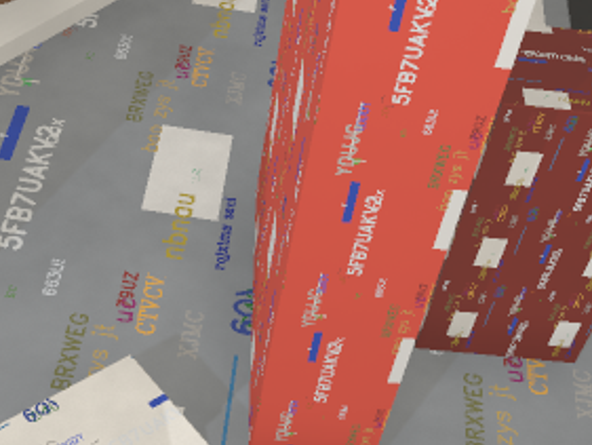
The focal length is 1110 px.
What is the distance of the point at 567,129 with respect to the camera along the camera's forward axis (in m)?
0.498

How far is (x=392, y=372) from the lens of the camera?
0.488 m

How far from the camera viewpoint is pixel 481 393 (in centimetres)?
59.2

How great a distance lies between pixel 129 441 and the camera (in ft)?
1.655
